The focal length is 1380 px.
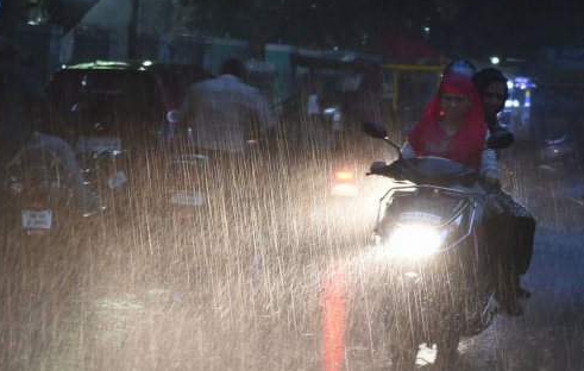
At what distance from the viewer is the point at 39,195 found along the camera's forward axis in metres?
11.3

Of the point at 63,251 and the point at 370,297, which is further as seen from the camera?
the point at 63,251

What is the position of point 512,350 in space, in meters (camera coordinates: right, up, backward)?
(1.41, -1.05, -8.83)

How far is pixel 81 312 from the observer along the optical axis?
956 centimetres

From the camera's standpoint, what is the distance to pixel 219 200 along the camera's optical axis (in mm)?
12311

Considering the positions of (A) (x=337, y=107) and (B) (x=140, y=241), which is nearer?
(B) (x=140, y=241)

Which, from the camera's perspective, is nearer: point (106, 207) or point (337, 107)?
point (106, 207)

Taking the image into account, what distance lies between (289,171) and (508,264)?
7.37 meters

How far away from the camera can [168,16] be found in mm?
61317

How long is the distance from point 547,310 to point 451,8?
2902 cm

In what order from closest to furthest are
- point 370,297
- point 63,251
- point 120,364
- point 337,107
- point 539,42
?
point 120,364 → point 370,297 → point 63,251 → point 337,107 → point 539,42

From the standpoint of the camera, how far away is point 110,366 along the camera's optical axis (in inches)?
297

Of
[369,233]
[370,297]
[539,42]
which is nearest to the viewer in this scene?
[370,297]

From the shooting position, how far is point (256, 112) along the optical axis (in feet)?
43.0

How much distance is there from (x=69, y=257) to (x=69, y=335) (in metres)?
3.47

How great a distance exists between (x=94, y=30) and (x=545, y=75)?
15693 millimetres

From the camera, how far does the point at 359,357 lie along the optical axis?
829 centimetres

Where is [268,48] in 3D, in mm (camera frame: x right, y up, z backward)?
(-640, 3700, -37375)

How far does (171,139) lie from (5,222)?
2.22 metres

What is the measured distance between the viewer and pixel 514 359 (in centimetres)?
847

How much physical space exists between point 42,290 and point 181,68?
470cm

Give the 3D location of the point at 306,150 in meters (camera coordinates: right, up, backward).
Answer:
(0.17, 0.42, -16.62)

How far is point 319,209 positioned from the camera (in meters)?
16.4
